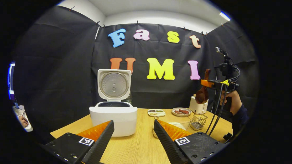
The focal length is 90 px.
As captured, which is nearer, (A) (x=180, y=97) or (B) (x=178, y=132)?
(B) (x=178, y=132)

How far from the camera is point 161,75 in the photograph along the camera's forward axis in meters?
0.985

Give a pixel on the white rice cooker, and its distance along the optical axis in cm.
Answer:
[112, 117], 28.7 cm

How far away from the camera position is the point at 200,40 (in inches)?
39.86

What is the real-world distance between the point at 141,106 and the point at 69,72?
3.070ft

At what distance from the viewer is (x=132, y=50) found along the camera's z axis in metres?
0.994

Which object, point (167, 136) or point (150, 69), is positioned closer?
point (167, 136)

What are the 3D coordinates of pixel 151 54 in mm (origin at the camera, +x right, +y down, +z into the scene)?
(77, -389, 1002)

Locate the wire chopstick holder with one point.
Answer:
(199, 121)

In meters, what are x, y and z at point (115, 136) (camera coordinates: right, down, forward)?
(-0.142, 0.307, 0.304)

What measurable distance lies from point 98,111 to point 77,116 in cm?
75.9

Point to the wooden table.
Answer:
(140, 149)

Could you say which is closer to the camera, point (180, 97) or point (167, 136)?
point (167, 136)

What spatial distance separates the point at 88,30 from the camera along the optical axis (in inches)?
28.07

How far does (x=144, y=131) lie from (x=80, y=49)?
1.119m

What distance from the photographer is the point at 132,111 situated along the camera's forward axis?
330 mm

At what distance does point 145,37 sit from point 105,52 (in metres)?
0.589

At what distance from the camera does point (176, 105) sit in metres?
0.951

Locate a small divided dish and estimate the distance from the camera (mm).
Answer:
(156, 112), 718 mm

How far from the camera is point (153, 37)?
3.308ft

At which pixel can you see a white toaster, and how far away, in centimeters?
(197, 106), 62.6 centimeters

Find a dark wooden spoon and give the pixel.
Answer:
(202, 93)

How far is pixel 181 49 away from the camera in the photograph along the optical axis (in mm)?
1014
